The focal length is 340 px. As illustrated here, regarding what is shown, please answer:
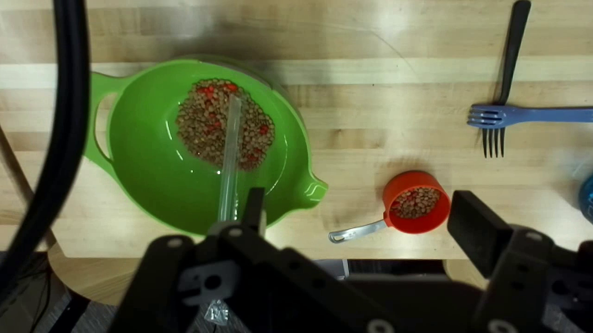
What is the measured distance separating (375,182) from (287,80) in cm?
16.7

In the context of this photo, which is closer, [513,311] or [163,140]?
[513,311]

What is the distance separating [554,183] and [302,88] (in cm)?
33.2

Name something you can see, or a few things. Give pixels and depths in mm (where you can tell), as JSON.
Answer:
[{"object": "green bowl", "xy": [143, 171], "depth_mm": 351}, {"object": "black fork", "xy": [509, 65], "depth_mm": 340}, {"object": "clear stick", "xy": [229, 157]}, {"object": "small red measuring cup", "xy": [422, 225], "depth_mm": 426}, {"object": "blue fork", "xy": [533, 114], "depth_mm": 368}]

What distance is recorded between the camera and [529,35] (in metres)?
0.33

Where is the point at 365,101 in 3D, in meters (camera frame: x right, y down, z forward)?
(0.074, -0.070, 0.368)

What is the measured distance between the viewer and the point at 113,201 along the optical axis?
1.453 ft

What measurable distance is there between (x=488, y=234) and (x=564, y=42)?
12.49 inches

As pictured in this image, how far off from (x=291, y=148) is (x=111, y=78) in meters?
0.18

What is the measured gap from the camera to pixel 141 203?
338 millimetres

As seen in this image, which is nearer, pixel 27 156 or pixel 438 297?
pixel 438 297

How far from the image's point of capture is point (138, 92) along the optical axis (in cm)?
30.5

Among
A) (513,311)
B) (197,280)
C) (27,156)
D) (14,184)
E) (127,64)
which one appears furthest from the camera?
(14,184)

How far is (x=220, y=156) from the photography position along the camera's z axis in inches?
15.42

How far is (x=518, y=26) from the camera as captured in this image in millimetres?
323

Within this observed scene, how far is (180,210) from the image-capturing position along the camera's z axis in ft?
1.19

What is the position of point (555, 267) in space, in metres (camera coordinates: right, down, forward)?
(0.085, 0.033, 0.111)

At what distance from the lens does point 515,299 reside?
7.9 cm
